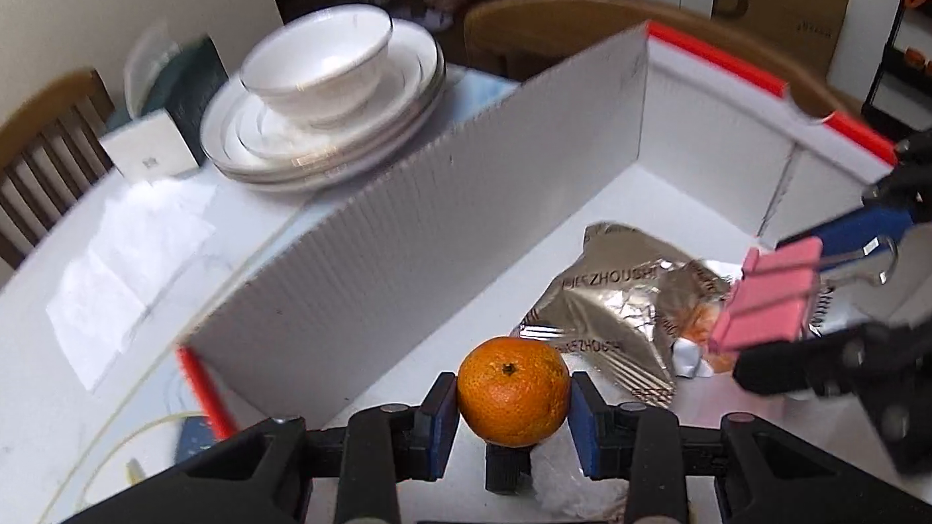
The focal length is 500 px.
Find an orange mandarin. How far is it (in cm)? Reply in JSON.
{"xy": [514, 399], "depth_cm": 13.5}
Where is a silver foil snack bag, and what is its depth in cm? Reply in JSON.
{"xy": [623, 302], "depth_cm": 22.1}
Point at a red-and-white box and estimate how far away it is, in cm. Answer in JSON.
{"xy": [451, 195], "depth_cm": 21.8}
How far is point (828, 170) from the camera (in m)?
0.214
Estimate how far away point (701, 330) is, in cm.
24.0
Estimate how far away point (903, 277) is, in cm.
20.8
